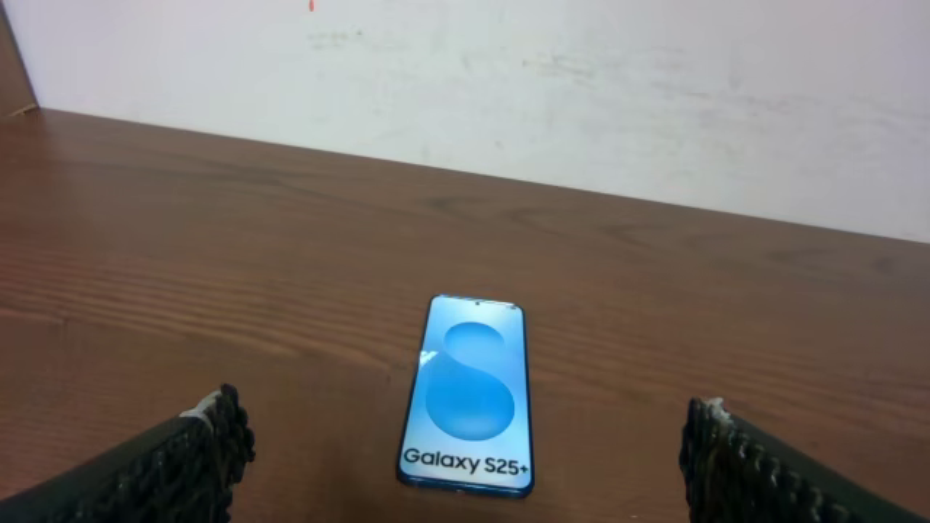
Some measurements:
Side to side, the width of the phone is about 3 inches.
Measured from the camera, the phone is 11 inches away.
